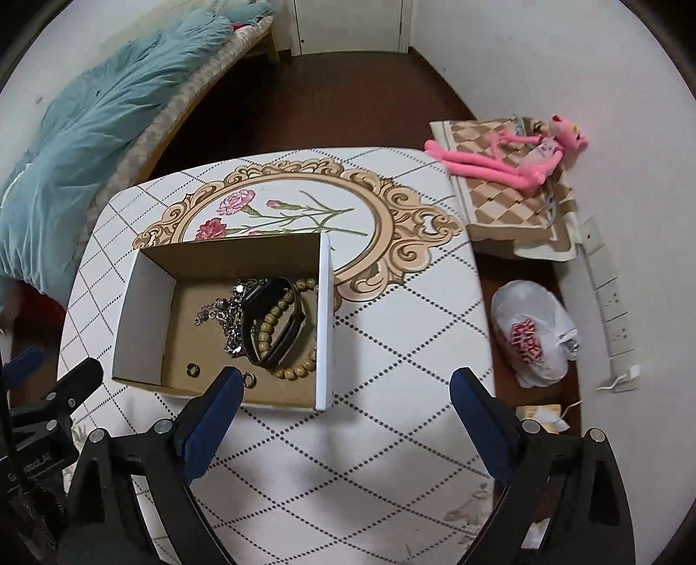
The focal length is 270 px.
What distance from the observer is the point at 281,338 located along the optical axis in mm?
201

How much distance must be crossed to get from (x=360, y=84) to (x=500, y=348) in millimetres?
1519

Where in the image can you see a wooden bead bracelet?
(265,337)

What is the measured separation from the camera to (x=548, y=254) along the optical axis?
51.9 cm

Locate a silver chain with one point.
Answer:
(229, 311)

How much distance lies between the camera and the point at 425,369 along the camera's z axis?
0.213 meters

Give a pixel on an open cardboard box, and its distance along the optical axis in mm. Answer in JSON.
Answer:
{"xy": [324, 322], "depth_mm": 158}

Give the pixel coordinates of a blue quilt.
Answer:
[87, 131]

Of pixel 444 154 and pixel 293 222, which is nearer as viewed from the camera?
pixel 293 222

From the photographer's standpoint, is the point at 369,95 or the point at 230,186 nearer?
the point at 230,186

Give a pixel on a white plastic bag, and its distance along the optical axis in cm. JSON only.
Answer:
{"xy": [533, 335], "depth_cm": 47.3}

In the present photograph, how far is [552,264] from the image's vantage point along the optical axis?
641mm

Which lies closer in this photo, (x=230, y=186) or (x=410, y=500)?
(x=410, y=500)

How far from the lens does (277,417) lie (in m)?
0.201

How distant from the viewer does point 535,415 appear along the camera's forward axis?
1.564ft

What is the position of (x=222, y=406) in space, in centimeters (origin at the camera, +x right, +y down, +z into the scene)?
(-4.6, 4.1, 8.6)

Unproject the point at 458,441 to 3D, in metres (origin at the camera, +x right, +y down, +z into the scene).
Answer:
(0.095, 0.123, 0.188)

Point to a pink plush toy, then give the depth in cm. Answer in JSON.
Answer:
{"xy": [535, 177], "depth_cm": 45.1}

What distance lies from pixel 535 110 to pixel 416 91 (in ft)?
2.883

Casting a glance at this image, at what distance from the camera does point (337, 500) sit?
0.569 feet

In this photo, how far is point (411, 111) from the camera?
42.28 inches

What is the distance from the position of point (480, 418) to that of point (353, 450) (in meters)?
0.144

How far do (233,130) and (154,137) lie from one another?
0.763m
